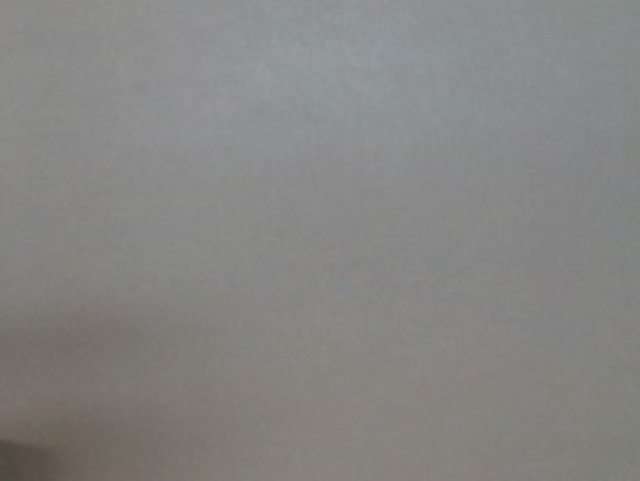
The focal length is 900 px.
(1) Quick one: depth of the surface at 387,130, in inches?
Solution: 26.3 in.
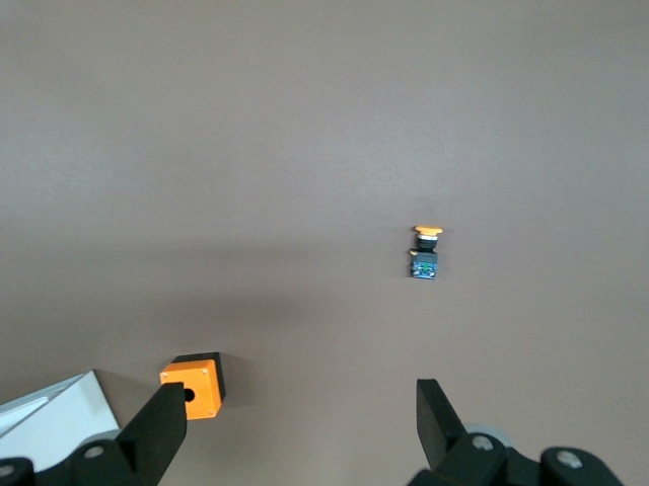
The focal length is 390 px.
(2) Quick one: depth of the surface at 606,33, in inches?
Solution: 22.2 in.
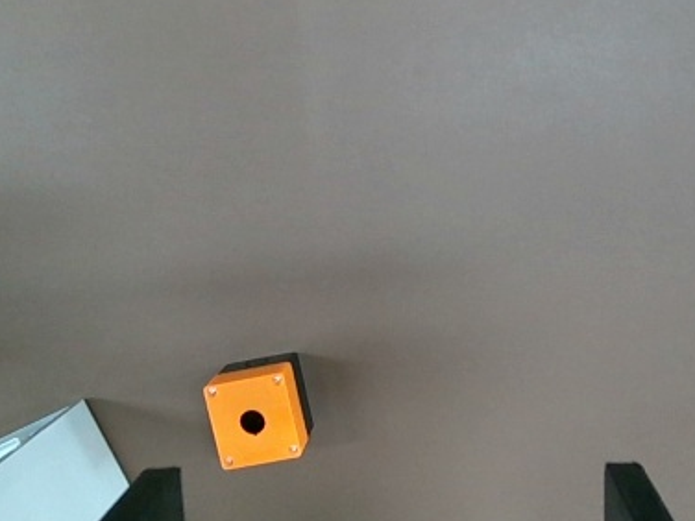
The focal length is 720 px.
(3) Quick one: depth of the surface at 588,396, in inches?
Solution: 26.1 in.
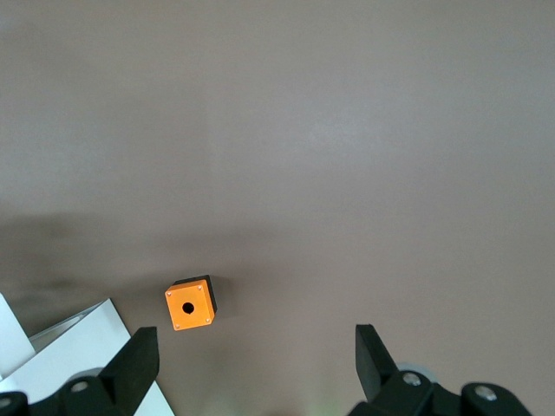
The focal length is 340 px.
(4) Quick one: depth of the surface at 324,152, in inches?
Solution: 25.4 in.
